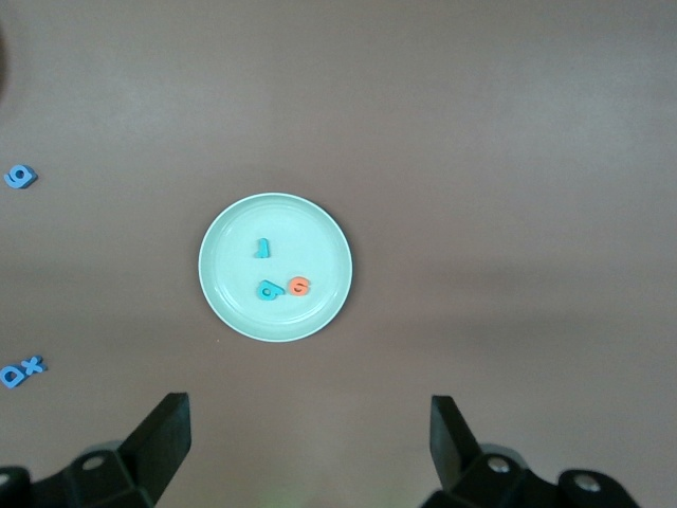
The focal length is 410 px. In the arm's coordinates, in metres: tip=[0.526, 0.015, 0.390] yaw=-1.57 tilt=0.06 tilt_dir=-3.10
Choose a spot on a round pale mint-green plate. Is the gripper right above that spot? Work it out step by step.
Round pale mint-green plate: pixel (309, 248)
Going straight down, the gripper lands at: (329, 249)
Gap right in the picture ≈ -0.026 m
Gap up in the picture ≈ 0.001 m
Picture right, in the arm's axes = (cos(yaw), sin(yaw)) = (cos(-1.57), sin(-1.57)) = (0.001, -1.000)
Picture up, in the arm's axes = (-sin(yaw), cos(yaw)) = (1.000, 0.001)
Move = gap right × picture right + gap up × picture up = -0.026 × (0.001, -1.000) + 0.001 × (1.000, 0.001) = (0.001, 0.026) m
Goal = tip + move = (0.526, 0.015) + (0.001, 0.026) = (0.527, 0.041) m
Distance to move = √(0.001² + 0.026²) = 0.026 m
Lined up (within 0.02 m)? 0.026 ≥ 0.02, so no
